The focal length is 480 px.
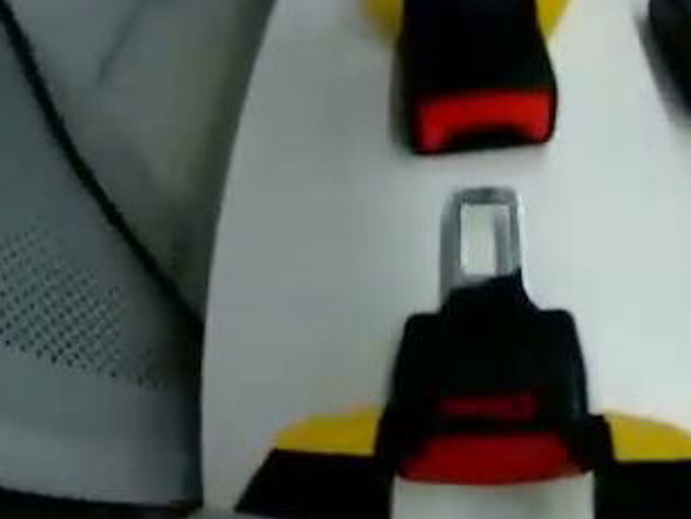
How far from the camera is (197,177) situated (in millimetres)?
218

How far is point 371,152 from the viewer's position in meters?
0.171

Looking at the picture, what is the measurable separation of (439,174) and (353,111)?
0.046m

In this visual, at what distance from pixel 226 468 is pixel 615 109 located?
18.8cm

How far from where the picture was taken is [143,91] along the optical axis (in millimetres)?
190

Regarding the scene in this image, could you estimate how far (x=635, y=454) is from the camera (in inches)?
2.98

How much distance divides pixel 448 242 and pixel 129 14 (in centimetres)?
17.0

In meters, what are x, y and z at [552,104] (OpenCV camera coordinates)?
(0.065, -0.050, 0.136)

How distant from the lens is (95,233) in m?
0.164

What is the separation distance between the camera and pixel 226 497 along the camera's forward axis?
139mm

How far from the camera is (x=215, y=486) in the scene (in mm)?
142

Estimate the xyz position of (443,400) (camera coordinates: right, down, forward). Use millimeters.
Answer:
(22, 34, 111)

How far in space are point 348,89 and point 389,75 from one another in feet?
0.057

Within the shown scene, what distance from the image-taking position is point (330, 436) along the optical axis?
9.8cm

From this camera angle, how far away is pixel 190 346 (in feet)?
0.620

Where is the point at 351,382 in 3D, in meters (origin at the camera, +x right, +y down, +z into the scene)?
(0.001, 0.037, 0.143)

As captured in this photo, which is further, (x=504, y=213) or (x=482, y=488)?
(x=504, y=213)

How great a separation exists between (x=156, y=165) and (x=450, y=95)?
13.0 centimetres

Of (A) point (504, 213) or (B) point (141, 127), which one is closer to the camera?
(A) point (504, 213)

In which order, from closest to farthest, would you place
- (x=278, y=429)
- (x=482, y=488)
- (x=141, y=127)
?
(x=482, y=488) → (x=278, y=429) → (x=141, y=127)

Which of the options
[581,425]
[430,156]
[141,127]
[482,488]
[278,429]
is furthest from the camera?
[141,127]

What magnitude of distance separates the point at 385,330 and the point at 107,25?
167 millimetres

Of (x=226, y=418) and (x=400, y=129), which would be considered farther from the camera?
(x=400, y=129)
